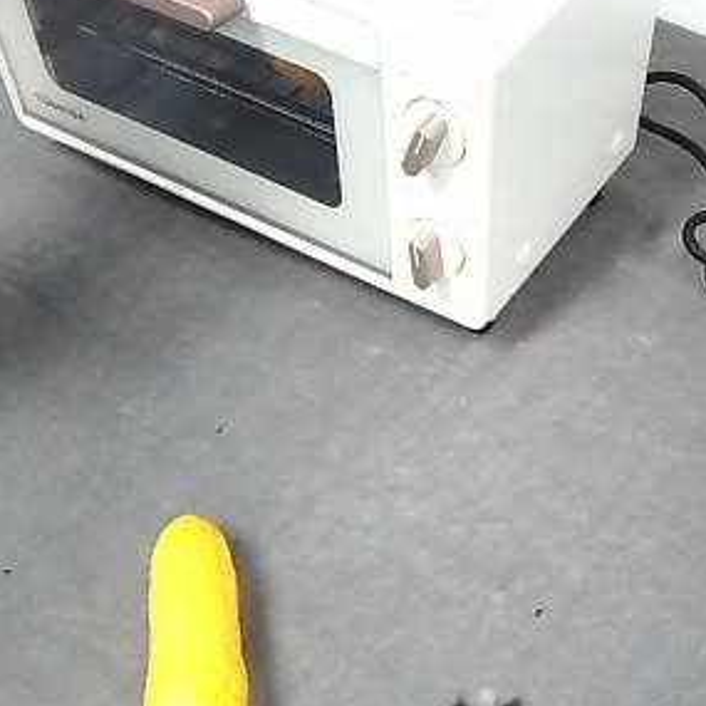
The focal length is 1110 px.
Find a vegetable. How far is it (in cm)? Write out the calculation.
Pixel: (194, 689)
Edges: (149, 637), (241, 637)
Size in pixels = 241 - 149 = 92 px
Real size ≈ 4.2 cm
Depth = focal length · real size / size in pixels = 1110 · 4.2 / 92 = 50.7 cm
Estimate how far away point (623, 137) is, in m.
0.718
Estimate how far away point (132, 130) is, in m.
0.692
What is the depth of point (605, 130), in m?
0.684
